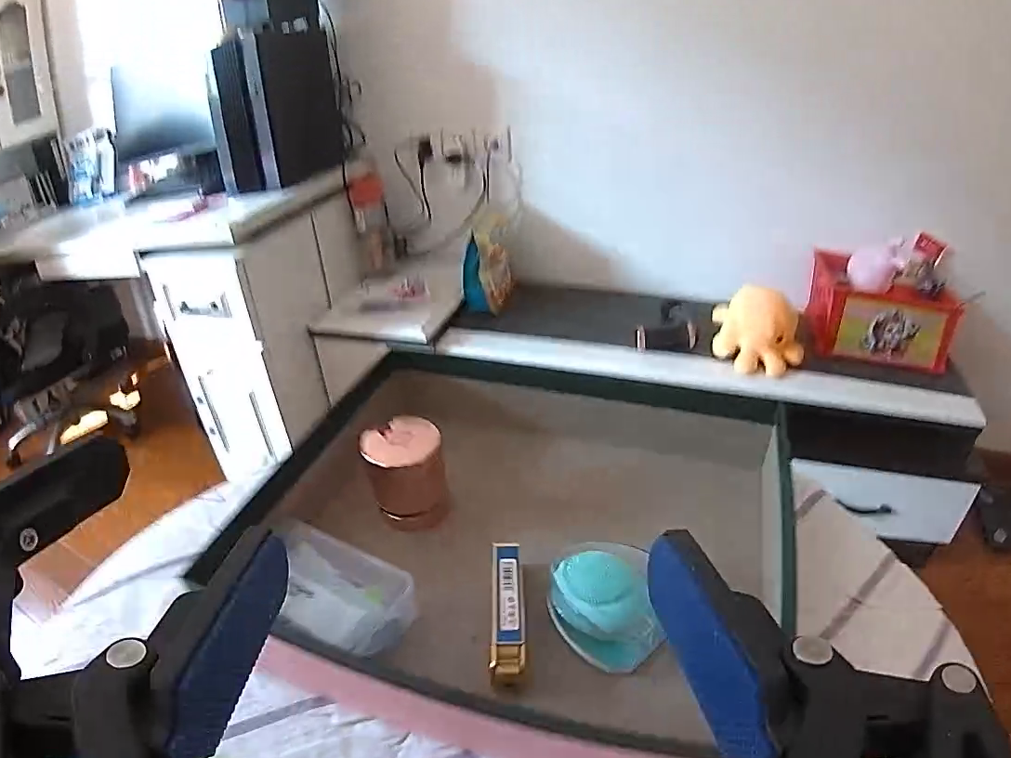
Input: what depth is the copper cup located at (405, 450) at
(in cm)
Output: 32.7 centimetres
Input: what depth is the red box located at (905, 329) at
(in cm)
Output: 93.3 centimetres
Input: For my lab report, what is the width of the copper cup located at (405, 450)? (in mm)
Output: 44 millimetres
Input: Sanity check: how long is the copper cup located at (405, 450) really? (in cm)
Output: 6.9 centimetres
